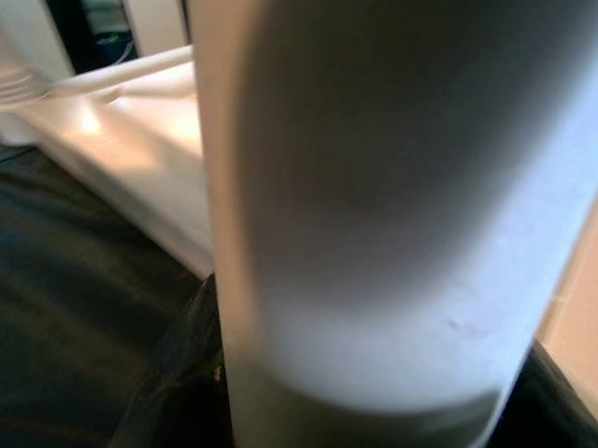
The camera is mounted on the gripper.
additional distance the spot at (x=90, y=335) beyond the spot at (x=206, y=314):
104 millimeters.
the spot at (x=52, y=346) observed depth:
166 millimeters.
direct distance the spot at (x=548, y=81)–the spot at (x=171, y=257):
199 millimeters.
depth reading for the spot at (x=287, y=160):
52 millimeters.
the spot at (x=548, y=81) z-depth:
46 millimeters.
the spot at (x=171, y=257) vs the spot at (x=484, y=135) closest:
The spot at (x=484, y=135).
